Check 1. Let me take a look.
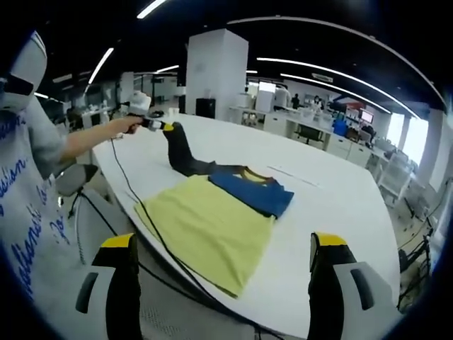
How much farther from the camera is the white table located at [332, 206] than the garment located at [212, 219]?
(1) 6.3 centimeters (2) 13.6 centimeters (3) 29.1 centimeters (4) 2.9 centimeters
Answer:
1
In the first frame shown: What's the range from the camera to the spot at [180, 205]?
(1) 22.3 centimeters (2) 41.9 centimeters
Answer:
2
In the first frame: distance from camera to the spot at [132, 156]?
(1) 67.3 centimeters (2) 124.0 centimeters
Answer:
1
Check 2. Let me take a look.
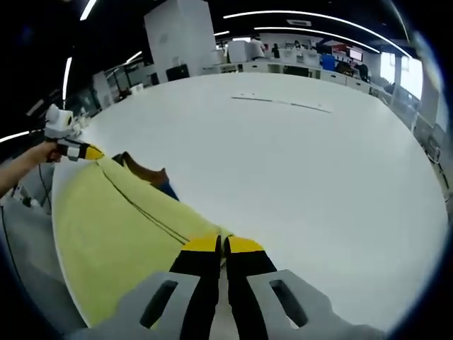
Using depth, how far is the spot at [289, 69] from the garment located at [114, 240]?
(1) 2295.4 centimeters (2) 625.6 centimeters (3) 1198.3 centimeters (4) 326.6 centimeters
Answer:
4
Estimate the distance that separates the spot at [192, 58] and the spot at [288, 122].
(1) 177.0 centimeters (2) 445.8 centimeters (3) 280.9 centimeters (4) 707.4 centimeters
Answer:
3
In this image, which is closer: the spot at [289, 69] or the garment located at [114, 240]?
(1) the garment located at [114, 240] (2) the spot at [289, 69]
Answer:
1
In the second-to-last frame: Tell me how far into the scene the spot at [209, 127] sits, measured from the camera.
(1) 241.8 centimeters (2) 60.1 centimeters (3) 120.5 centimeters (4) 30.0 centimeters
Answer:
3
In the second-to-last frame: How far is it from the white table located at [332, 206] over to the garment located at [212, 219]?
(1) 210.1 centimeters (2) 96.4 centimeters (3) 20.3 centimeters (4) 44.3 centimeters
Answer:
4
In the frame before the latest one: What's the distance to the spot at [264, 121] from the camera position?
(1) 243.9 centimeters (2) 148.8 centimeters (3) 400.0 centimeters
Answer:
1
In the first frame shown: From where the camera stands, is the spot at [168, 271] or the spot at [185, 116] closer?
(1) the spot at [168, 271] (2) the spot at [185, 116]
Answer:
1
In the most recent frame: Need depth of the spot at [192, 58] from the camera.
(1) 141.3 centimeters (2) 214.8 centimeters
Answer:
2
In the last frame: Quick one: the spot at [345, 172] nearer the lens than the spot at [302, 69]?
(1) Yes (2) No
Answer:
1
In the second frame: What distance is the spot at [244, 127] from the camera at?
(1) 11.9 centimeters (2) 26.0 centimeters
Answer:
2
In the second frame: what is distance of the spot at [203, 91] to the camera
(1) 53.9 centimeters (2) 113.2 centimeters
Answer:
1
